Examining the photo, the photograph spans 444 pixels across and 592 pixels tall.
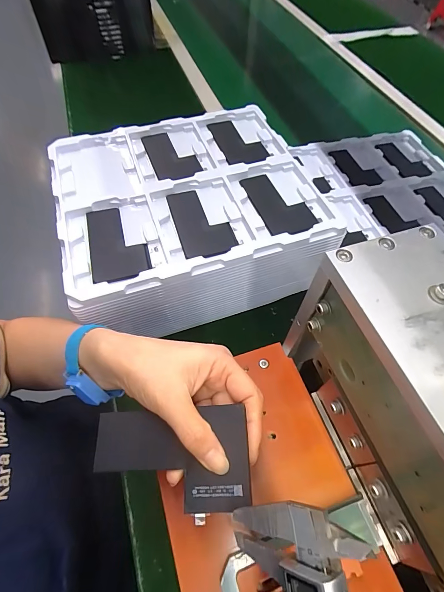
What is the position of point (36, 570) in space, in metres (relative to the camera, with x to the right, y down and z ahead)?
(-0.122, 0.179, 0.207)

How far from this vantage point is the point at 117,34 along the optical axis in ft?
3.001

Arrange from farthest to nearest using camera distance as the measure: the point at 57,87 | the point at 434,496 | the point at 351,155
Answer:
the point at 57,87, the point at 351,155, the point at 434,496

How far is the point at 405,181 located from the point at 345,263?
0.469 m

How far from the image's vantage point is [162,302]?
36.0 centimetres

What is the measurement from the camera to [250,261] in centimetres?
35.0

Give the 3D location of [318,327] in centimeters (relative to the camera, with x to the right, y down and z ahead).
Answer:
(7.0, 2.3, 22.9)

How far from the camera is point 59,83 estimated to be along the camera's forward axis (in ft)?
4.531

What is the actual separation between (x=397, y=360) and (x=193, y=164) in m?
0.371

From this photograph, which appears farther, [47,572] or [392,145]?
[392,145]

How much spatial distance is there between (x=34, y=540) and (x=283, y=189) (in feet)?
1.358

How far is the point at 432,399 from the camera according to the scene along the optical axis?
0.145 m

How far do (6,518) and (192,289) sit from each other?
0.786 ft

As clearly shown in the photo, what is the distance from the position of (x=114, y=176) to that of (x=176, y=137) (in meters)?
0.111

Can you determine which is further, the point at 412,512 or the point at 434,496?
the point at 412,512

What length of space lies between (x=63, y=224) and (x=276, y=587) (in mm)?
385

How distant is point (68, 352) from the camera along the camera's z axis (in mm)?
275

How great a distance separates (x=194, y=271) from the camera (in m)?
0.333

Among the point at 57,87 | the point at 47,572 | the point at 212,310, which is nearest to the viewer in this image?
the point at 47,572

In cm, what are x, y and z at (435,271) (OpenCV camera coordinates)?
(12.4, -1.4, 18.2)

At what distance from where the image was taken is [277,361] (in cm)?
29.3

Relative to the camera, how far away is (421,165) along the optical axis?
582 millimetres

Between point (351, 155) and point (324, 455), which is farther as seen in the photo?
point (351, 155)
